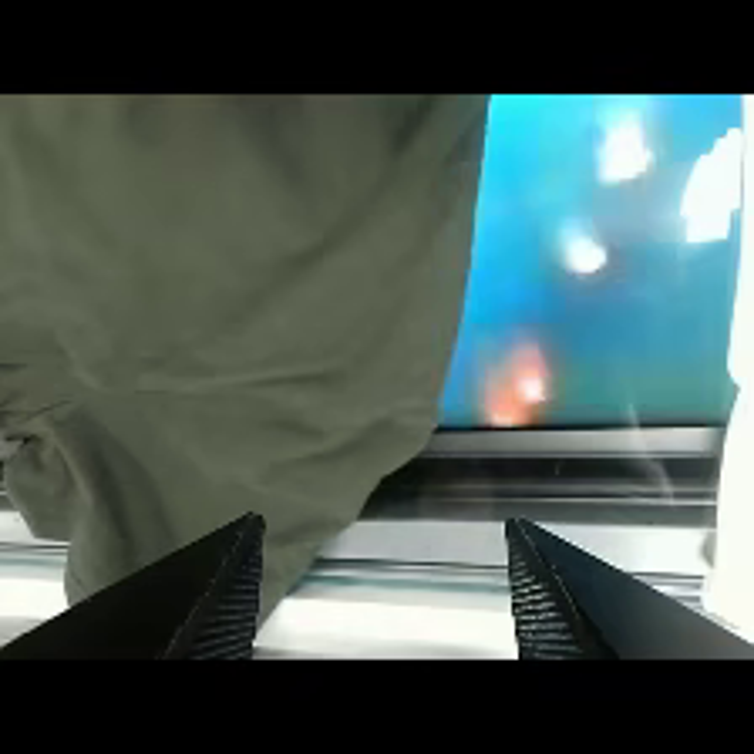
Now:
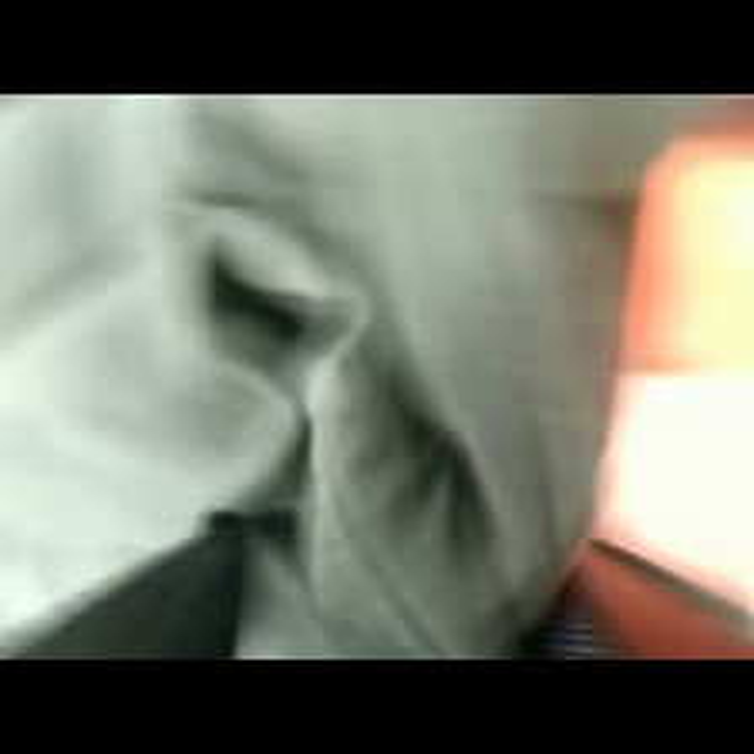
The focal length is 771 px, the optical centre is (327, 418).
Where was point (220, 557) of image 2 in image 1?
on the gripper
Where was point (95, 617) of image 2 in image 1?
on the gripper
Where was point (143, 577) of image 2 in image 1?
on the gripper
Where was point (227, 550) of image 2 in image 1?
on the gripper
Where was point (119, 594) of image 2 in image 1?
on the gripper
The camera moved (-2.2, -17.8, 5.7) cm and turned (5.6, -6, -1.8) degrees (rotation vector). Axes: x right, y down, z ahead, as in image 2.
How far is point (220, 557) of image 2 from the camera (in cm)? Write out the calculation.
Match in image 1: it moves with the camera, so can't triangulate
Depth ≈ 14.5 cm
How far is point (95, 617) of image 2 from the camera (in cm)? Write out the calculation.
Match in image 1: it moves with the camera, so can't triangulate
Depth ≈ 11.3 cm
